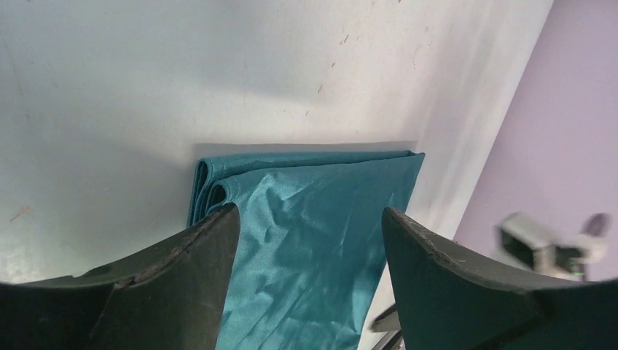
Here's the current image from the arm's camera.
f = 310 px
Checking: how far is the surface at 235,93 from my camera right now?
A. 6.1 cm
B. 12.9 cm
B. 12.9 cm
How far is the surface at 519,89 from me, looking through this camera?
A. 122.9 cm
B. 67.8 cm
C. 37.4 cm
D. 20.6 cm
B. 67.8 cm
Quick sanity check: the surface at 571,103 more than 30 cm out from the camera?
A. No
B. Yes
B. Yes
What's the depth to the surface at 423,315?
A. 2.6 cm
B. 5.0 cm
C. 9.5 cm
C. 9.5 cm
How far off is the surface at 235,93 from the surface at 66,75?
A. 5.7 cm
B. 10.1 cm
A. 5.7 cm
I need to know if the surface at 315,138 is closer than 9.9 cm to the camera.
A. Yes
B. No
B. No
